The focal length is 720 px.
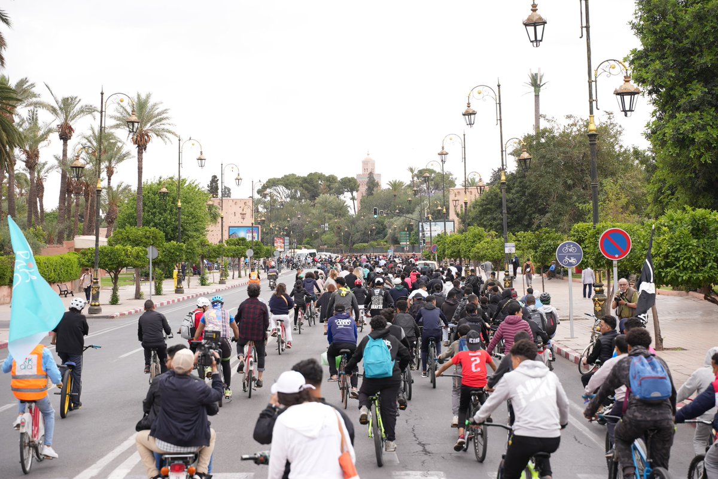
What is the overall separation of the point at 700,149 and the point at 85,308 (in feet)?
86.8

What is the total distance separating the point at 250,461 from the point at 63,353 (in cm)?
423

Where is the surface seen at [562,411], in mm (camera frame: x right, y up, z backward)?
(1616, -1371, -5730)

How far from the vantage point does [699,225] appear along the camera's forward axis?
14164 mm

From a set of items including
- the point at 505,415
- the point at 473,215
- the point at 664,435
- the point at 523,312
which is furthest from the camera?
the point at 473,215

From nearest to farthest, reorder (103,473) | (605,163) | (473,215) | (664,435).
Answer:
(664,435)
(103,473)
(605,163)
(473,215)

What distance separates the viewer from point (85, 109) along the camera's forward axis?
58031mm

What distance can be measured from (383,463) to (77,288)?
4420cm

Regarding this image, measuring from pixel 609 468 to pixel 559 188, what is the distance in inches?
1766

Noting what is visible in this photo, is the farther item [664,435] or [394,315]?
[394,315]

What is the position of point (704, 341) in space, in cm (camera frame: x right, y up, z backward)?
(904, -266, -1884)

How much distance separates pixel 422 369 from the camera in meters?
14.7

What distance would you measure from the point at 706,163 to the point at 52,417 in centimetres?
2380

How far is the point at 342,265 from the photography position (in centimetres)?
4216

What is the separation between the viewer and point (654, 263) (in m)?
14.2

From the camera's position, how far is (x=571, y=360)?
1669cm

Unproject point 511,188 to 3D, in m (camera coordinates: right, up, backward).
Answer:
(12.80, 4.28, -60.56)

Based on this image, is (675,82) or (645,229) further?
(675,82)

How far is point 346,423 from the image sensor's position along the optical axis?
455 centimetres

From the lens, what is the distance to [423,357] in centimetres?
1401

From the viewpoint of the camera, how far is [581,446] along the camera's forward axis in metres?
9.10

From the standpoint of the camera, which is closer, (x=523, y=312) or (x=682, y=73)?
(x=523, y=312)

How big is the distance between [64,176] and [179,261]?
63.2 ft
